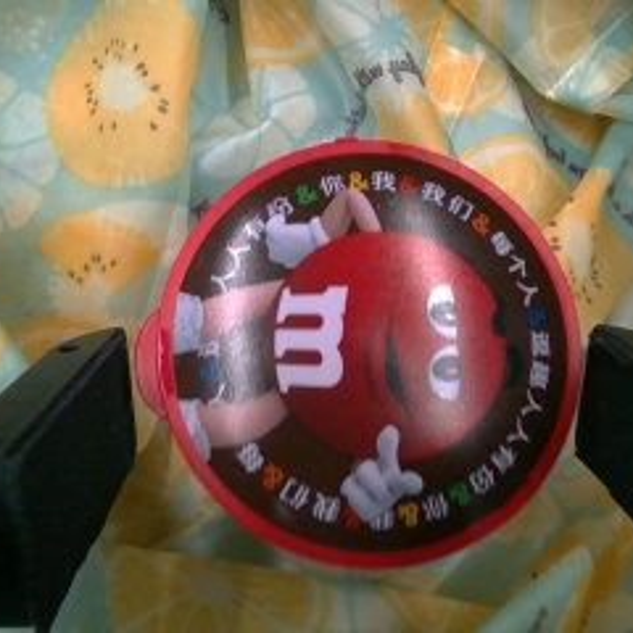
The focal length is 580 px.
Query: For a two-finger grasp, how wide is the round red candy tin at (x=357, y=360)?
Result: Approx. 60 mm
